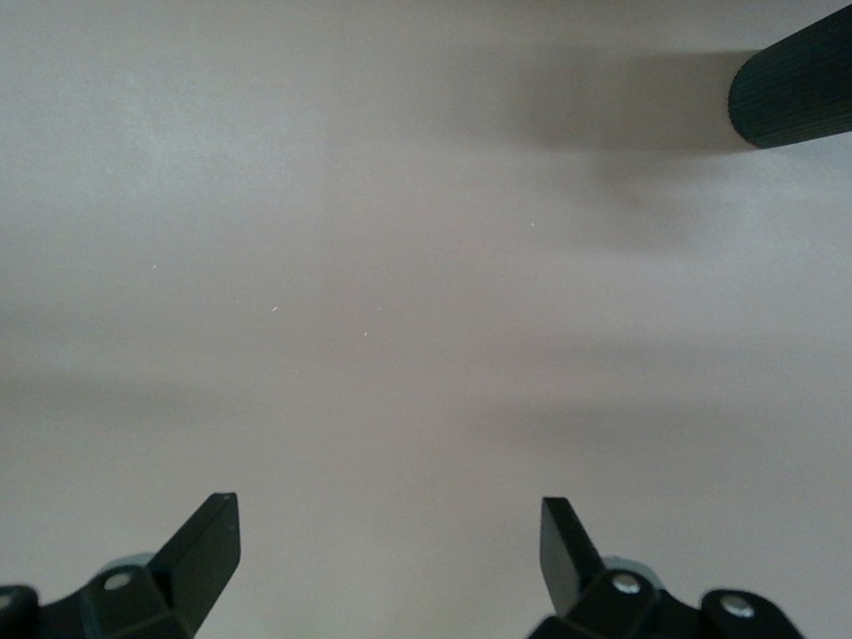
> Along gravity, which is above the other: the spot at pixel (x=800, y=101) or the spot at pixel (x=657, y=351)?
spot at pixel (x=800, y=101)
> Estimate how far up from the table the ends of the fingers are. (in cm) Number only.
39.2
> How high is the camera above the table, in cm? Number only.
54.2
